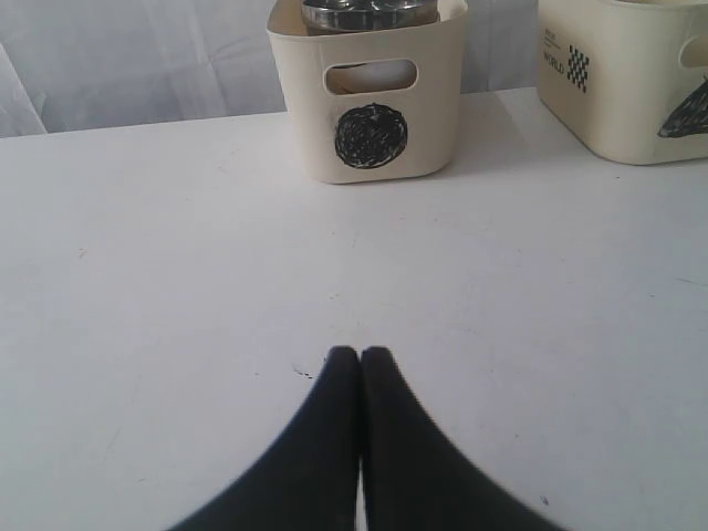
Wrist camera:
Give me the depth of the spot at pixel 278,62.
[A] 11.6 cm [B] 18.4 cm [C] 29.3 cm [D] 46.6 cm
[D] 46.6 cm
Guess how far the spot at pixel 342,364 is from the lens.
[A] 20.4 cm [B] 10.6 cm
[B] 10.6 cm
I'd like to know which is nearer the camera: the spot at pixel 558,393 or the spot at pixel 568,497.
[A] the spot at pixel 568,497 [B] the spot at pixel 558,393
[A] the spot at pixel 568,497
